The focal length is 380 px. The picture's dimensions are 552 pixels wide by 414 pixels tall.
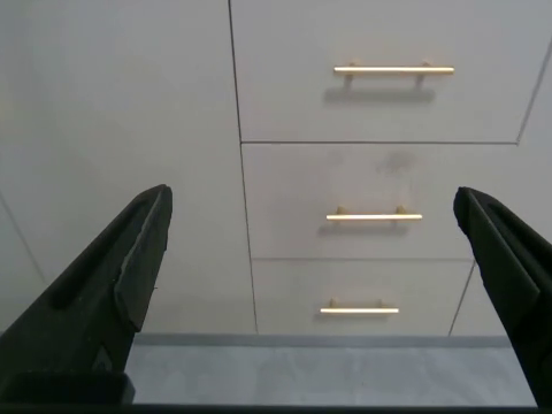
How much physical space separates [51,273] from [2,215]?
0.142m

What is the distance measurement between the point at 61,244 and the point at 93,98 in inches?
11.93

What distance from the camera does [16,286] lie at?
2.493ft

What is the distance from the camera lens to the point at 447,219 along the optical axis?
599 millimetres

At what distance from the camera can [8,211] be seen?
2.104 ft

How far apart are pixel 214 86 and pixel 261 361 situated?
1.847 feet

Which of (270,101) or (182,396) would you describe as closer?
(270,101)

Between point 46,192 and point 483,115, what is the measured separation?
2.176 ft

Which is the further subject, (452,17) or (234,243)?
(234,243)

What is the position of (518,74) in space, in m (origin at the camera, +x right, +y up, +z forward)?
(0.307, 0.168, 0.466)

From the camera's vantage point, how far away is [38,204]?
627 mm

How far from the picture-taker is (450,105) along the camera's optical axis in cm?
49.3

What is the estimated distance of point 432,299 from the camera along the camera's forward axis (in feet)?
2.347

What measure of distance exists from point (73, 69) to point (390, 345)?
75.6cm

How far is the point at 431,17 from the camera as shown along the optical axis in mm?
433

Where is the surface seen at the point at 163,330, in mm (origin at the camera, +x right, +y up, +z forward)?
(-243, -269, 829)

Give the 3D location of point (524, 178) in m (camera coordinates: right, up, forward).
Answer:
(0.371, 0.042, 0.549)

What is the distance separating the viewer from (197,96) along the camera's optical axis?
0.503 metres

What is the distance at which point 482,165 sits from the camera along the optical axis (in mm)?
540

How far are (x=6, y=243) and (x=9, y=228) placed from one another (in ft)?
0.136

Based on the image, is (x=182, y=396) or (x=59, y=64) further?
(x=182, y=396)
